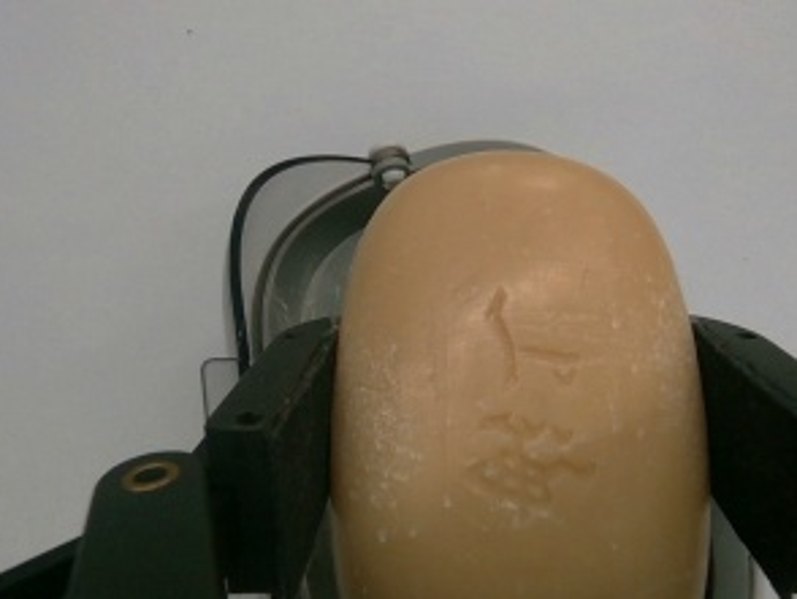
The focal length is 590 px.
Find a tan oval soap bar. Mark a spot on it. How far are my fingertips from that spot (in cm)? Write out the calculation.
Where the fingertips would meet: at (500, 364), depth ≈ 11.4 cm
Tan oval soap bar: at (519, 489), depth ≈ 7.3 cm
Ahead = object depth − fingertip depth = 7.3 − 11.4 = -4.1 cm
Right of the fingertips ≈ -0.1 cm
Down from the fingertips ≈ 1.3 cm
Distance = √(ahead² + right² + down²) = √((-4.1)² + (-0.1)² + 1.3²) = 4.3 cm
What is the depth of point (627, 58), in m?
0.226
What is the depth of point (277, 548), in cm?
7.0
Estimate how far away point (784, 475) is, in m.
0.072
